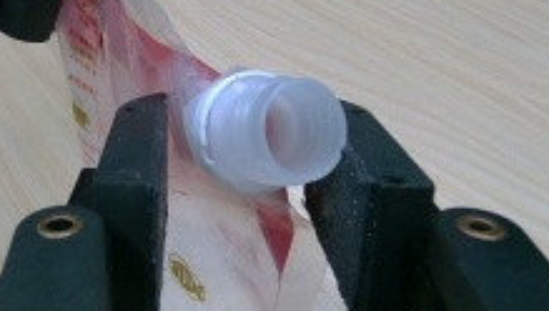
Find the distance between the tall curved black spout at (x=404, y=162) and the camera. Not in frame
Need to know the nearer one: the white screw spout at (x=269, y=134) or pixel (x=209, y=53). The white screw spout at (x=269, y=134)
